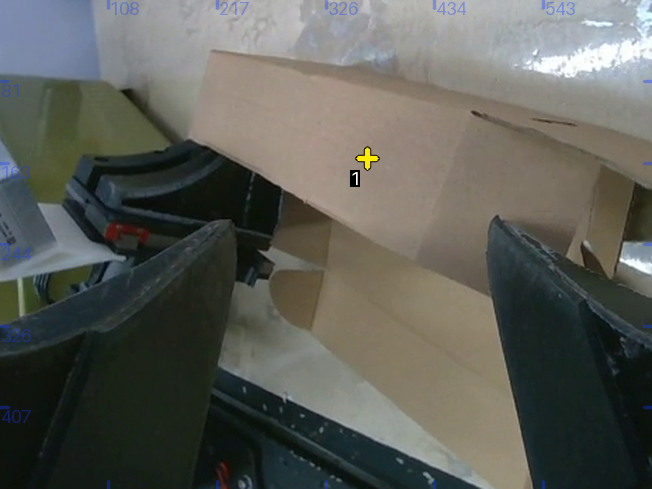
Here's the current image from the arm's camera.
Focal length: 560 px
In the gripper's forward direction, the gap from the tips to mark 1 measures 4 cm.
